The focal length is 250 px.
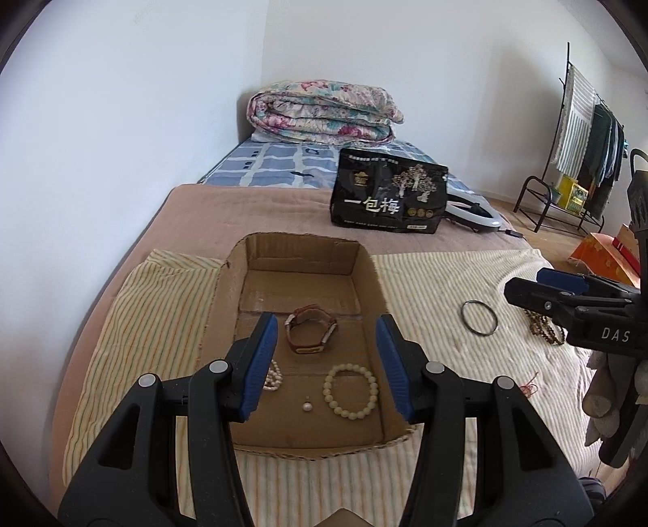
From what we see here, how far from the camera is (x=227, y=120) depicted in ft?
2.807

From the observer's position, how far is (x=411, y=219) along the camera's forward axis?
19.00 inches

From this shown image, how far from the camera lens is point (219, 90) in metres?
0.696

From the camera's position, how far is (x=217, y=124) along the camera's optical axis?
0.752 metres

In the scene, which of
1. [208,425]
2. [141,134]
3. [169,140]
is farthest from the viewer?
[169,140]

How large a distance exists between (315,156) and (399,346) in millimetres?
918

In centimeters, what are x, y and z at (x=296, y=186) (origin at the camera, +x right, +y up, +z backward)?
(-7.7, 18.6, -64.8)

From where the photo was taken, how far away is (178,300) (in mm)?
288

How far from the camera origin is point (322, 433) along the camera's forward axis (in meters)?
0.188

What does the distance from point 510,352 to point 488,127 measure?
1.928m

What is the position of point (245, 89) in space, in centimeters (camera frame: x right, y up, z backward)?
(-39.4, 82.0, -99.1)

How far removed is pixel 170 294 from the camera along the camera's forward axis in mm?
293

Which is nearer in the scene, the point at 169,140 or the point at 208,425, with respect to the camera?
the point at 208,425

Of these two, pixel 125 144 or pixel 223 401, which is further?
pixel 125 144

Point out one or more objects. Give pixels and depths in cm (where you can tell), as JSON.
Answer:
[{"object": "pale bead bracelet", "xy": [350, 391]}, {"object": "clothes rack", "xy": [583, 142]}, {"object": "folded floral quilt", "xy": [324, 112], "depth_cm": 102.5}, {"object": "brown-strapped watch", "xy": [310, 329], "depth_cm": 28.2}, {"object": "red thread ornament", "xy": [529, 385]}, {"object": "pearl strand", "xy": [272, 376]}]

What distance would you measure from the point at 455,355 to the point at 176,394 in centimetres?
31.1

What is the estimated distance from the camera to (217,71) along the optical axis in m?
0.627

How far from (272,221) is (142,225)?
11.06 inches
